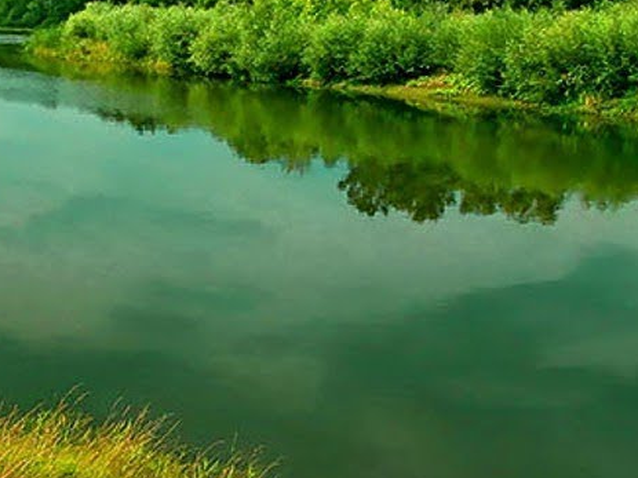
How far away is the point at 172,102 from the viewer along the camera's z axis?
2834cm

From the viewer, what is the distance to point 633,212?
15.9 metres

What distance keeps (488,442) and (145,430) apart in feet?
8.72

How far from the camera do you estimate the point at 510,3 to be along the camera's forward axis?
116ft

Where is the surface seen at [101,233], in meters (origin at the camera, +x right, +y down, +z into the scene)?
(-2.87, -0.06, 14.00)

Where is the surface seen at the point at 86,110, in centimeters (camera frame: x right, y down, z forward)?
(-560, -308, 2537)

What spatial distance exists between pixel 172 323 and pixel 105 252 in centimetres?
291

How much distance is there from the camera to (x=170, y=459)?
20.0 feet

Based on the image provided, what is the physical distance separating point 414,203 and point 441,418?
313 inches

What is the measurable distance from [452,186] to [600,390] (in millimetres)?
8144

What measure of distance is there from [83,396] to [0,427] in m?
2.10

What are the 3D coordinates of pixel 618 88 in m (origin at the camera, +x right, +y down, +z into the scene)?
(6.56, -3.39, 25.29)

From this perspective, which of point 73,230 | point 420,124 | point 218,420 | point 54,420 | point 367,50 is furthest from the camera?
point 367,50

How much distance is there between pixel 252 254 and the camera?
526 inches

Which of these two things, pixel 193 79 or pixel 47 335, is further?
pixel 193 79

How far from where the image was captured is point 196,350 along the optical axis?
970 centimetres

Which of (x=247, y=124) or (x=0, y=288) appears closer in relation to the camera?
(x=0, y=288)

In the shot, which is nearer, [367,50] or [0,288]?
[0,288]

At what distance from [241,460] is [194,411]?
1.05m

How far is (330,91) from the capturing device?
100ft

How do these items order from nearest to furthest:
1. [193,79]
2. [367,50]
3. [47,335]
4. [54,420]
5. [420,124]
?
[54,420]
[47,335]
[420,124]
[367,50]
[193,79]

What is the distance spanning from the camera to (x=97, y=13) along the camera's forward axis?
145 feet

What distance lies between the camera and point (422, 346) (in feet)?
33.7
